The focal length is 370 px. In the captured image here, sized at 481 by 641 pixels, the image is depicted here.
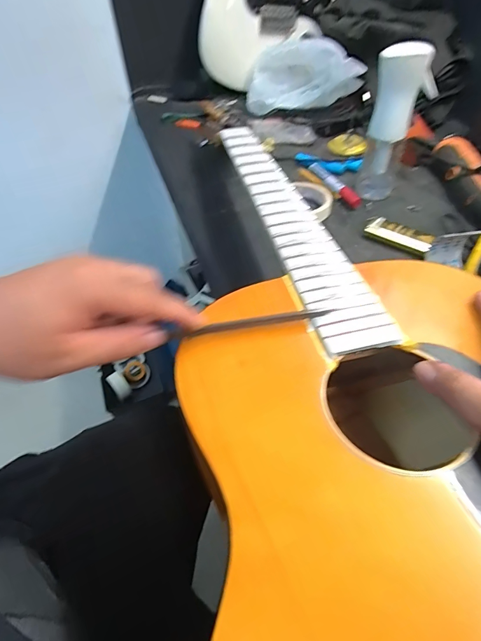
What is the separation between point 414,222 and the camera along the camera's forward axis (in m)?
0.546

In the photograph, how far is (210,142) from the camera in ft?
2.075

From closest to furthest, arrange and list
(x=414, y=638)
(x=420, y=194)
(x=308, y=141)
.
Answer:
(x=414, y=638) → (x=420, y=194) → (x=308, y=141)

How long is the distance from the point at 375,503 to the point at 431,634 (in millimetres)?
56

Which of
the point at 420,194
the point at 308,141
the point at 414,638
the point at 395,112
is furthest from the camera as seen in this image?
the point at 308,141

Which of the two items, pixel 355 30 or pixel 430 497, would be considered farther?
pixel 355 30

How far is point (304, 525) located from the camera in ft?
0.663

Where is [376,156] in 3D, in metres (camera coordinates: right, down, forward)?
(0.203, -0.245, 0.556)

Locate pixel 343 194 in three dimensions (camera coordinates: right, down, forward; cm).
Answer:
(15.8, -19.2, 56.6)

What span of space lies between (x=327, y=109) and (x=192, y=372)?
0.739 m

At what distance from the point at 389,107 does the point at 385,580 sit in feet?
1.744

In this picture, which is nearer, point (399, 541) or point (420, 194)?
point (399, 541)

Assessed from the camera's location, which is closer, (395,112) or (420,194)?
(395,112)

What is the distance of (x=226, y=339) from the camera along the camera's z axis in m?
0.283

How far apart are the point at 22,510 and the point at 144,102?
2.915ft

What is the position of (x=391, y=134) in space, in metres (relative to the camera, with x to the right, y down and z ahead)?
(0.209, -0.258, 0.514)

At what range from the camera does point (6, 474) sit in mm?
490

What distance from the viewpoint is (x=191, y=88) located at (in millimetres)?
881

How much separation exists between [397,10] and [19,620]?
1049 millimetres

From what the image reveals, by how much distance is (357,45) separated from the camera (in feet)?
2.448

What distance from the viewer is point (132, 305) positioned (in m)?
0.244

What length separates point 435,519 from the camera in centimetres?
19.3

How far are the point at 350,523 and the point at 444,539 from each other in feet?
0.149
